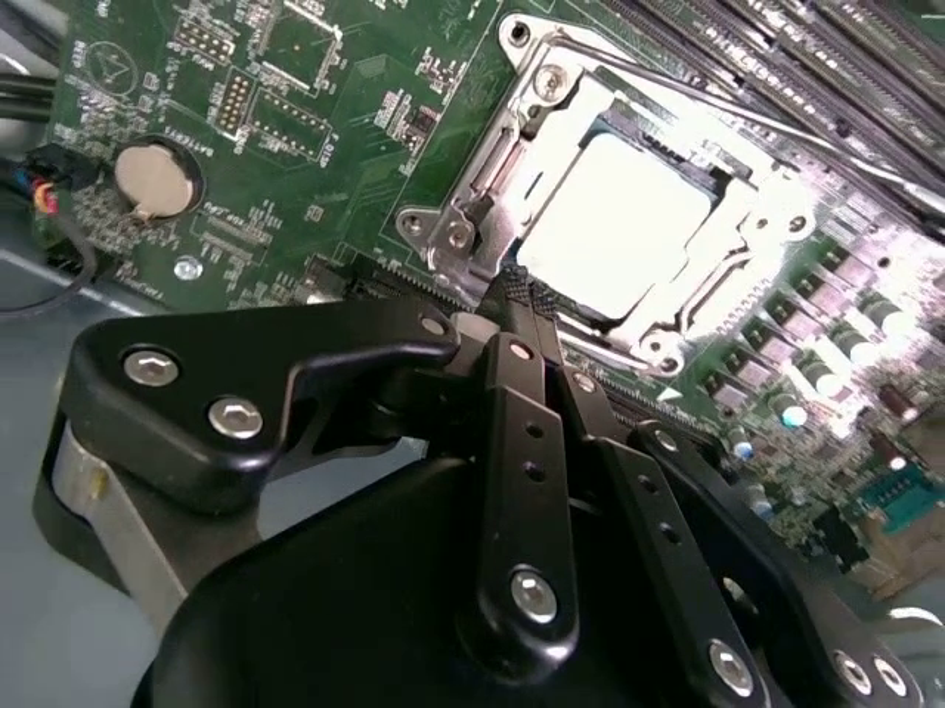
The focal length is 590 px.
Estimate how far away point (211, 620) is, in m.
0.054
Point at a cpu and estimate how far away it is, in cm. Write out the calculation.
Position in the image: (628, 221)
Opposite edges: (572, 298), (662, 161)
Apparent span = √((662 - 572)² + (298 - 161)²) = 164 px
Physical span ≈ 4.4 cm
Depth = focal length × physical span / apparent span = 590 × 4.4 / 164 = 15.8 cm
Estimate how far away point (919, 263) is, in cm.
17.2
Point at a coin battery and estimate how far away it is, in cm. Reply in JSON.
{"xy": [155, 177], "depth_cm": 15.5}
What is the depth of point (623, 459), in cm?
9.6
